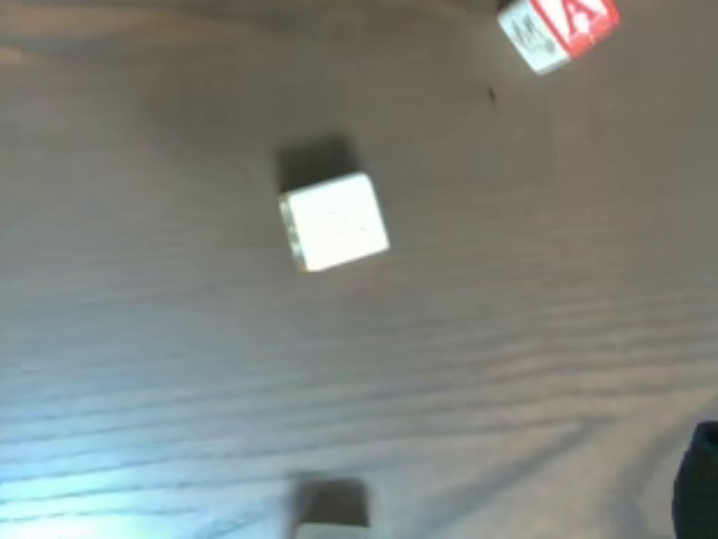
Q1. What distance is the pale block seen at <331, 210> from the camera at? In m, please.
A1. 0.274 metres, roughly.

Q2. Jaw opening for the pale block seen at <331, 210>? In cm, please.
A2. I'd estimate 3.5 centimetres.

